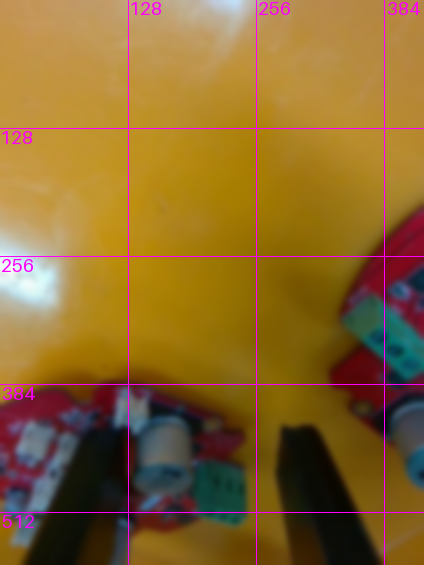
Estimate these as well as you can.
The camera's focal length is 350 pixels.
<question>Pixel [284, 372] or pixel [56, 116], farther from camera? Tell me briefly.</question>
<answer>It would be pixel [284, 372].</answer>
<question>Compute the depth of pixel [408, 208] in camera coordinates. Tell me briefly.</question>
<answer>About 3.2 inches from the camera.</answer>
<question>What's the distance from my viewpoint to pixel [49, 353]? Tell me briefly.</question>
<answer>4.3 inches.</answer>
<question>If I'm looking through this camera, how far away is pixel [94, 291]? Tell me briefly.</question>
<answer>That's 3.9 inches.</answer>
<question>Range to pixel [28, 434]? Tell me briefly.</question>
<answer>Pixel [28, 434] sits about 3.9 inches away.</answer>
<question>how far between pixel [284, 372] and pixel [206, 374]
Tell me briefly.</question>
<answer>About 0.9 inches, straight-line.</answer>
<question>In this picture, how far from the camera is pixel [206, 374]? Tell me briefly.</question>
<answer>That's 4.2 inches.</answer>
